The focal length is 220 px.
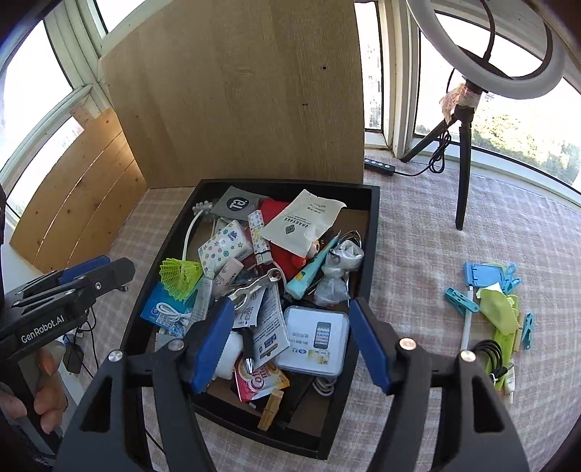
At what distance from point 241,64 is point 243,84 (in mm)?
34

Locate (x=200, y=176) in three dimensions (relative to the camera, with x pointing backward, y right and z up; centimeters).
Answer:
(-43.9, -19.6, 14.1)

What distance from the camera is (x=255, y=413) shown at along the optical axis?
0.21m

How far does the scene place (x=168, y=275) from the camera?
0.909 feet

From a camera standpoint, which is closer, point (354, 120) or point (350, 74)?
point (350, 74)

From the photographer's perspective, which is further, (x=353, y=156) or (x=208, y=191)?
(x=208, y=191)

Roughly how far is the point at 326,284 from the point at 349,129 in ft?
0.71

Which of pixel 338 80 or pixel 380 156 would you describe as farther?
pixel 380 156

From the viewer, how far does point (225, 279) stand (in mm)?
263

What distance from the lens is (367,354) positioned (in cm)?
8.1

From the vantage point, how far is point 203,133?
1.168 ft

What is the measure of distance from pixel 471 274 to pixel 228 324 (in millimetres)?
321

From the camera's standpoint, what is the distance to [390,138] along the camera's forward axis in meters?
0.38

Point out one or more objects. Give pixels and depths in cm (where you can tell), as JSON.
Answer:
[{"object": "green cloth", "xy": [499, 308]}, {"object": "black tray", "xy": [366, 275], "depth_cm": 23.4}, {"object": "blue phone stand", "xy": [480, 274], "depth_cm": 23.2}, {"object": "white tin", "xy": [313, 341], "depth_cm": 20.3}, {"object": "black cable", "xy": [492, 355]}, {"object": "star-print tissue pack", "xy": [224, 244], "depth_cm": 28.7}]

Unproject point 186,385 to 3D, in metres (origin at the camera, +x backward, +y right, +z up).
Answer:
(-0.057, -0.035, -0.048)

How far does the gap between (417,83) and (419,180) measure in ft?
0.59

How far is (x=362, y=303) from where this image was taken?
0.336 ft

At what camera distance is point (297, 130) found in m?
0.31
